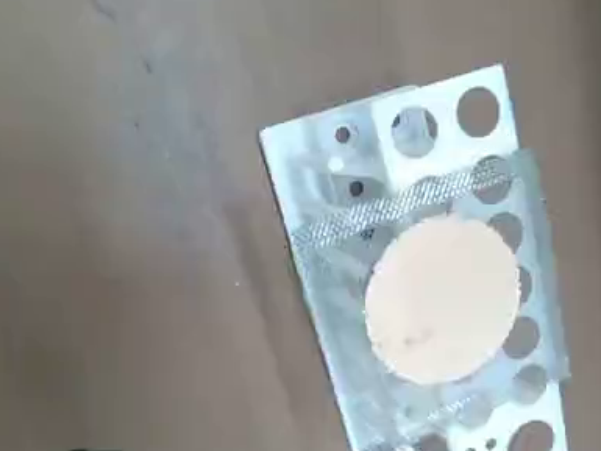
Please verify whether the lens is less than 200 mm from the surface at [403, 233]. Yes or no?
No
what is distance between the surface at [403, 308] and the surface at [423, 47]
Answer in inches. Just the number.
6.9
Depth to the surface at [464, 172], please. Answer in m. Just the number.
0.284
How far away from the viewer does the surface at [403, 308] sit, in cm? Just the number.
28.1
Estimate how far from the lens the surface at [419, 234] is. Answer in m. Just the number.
0.278
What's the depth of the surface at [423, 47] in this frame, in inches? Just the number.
14.7
